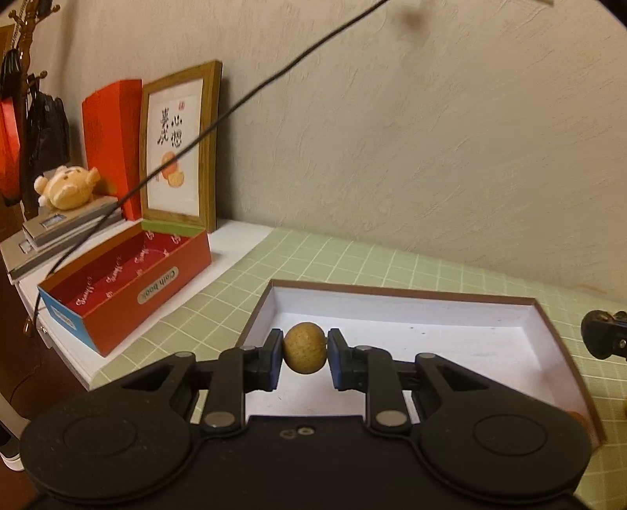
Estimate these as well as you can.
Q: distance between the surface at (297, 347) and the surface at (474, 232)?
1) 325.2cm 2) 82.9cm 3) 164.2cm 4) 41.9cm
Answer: 4
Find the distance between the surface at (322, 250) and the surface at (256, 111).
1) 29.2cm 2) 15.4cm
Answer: 1
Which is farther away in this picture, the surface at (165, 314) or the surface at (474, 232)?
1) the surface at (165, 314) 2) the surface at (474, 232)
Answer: 2
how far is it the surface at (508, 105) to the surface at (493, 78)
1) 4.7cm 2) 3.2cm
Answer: 1
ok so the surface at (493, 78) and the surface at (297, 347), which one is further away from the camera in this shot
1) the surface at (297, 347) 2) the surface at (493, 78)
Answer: 2
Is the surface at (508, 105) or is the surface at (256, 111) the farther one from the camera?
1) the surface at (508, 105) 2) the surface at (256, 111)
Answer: 2
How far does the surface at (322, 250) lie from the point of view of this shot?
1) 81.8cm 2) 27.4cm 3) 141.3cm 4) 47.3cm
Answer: 4
